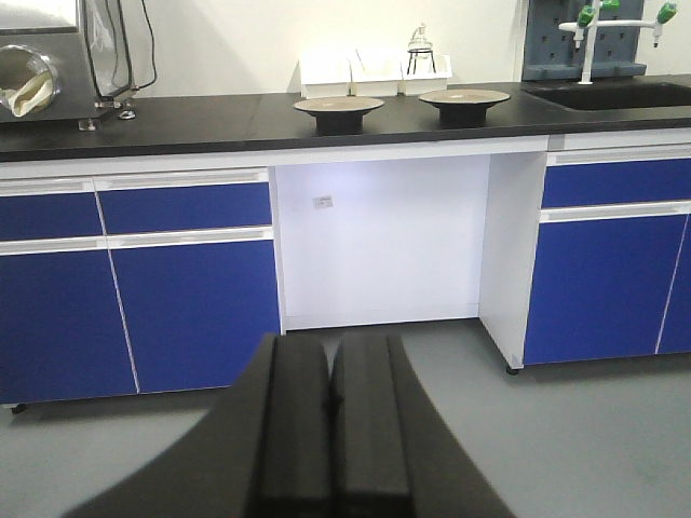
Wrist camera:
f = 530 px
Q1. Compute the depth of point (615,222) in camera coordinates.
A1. 135cm

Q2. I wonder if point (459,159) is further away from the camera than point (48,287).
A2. yep

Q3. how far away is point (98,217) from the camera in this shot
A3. 125cm

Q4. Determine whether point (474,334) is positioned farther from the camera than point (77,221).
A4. yep

